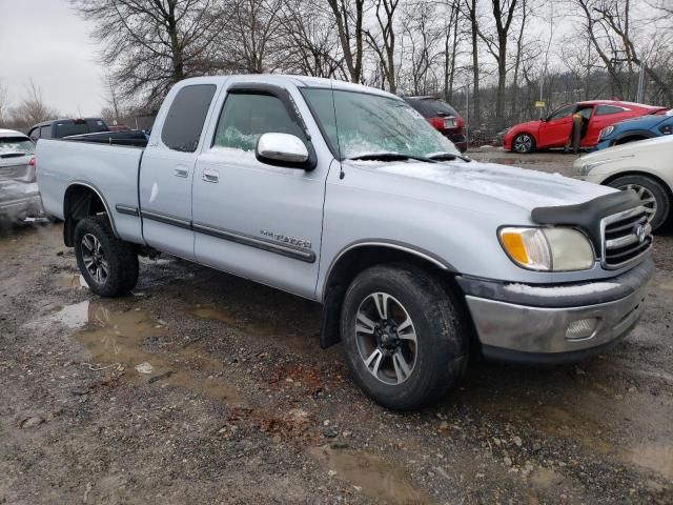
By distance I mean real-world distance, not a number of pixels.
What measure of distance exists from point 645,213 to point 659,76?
2351cm

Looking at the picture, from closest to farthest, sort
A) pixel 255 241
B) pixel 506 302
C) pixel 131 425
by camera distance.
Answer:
pixel 506 302 < pixel 131 425 < pixel 255 241

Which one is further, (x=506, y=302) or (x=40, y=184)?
(x=40, y=184)

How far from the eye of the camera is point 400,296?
107 inches

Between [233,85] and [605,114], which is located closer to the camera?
[233,85]

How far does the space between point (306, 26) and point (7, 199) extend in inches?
887

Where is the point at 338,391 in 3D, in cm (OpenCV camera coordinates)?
(1, 85, 319)

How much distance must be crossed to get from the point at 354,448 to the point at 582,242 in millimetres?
1499

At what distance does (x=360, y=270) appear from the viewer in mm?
3137

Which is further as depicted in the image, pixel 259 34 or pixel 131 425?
pixel 259 34

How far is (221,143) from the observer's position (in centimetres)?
375

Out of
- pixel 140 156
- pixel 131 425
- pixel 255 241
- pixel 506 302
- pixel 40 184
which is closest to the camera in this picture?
pixel 506 302

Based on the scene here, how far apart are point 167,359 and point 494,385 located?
2.22 meters

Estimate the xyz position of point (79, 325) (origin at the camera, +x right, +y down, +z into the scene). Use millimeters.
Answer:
(-2168, 616, 4418)

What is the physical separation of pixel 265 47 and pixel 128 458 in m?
28.1

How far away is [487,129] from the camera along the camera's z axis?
23359 millimetres

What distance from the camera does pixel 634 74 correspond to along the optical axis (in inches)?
1018

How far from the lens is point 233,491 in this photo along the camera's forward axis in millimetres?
2346

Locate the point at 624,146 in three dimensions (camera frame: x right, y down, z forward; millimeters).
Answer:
(3485, -1281, 6348)

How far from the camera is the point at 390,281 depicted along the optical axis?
276 cm

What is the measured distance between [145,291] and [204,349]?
172 cm

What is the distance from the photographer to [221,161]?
3.64m

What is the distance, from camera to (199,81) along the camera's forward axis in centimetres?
411
